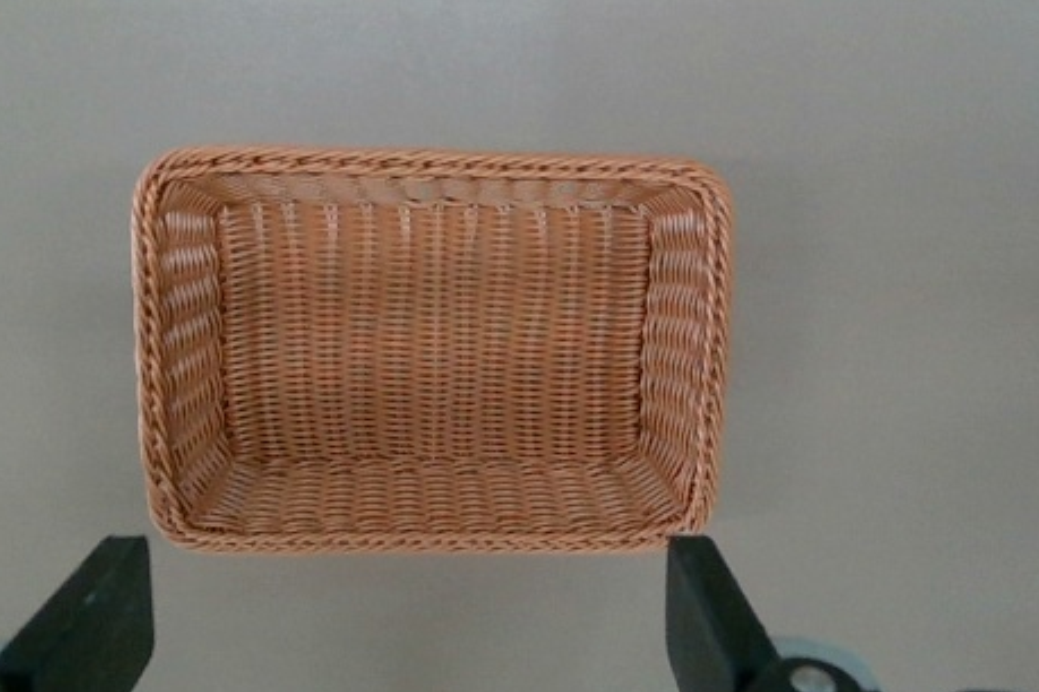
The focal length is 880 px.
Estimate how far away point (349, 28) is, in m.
0.539
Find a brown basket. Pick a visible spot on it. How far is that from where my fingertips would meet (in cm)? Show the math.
Where the fingertips would meet: pixel (411, 556), depth ≈ 16.4 cm
Brown basket: pixel (406, 349), depth ≈ 56.6 cm
Forward = object depth - fingertip depth = 56.6 - 16.4 = 40.2 cm
Right of the fingertips ≈ -2.8 cm
Down from the fingertips ≈ 1.8 cm
Straight-line distance = sqrt(forward^2 + right^2 + down^2) = sqrt(40.2^2 + (-2.8)^2 + 1.8^2) = 40.3 cm
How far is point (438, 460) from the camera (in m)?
0.578
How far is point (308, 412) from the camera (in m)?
0.568
